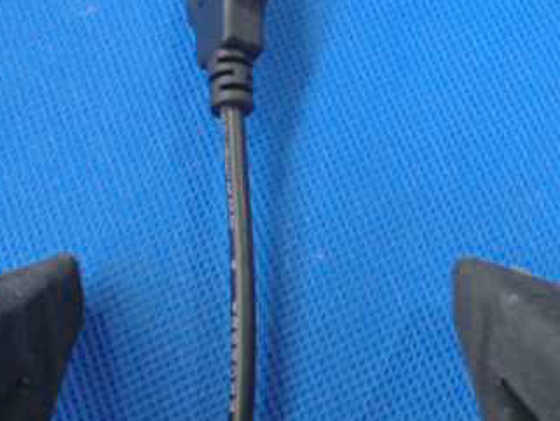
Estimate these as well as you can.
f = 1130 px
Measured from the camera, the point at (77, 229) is 17 cm away.
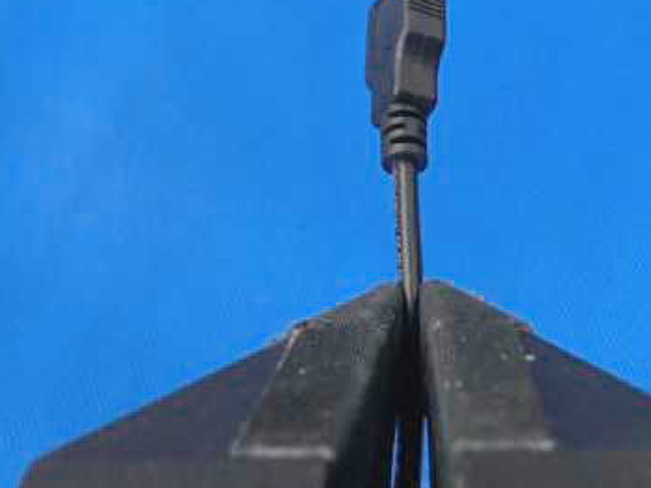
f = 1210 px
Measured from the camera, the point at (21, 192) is 31 cm away.
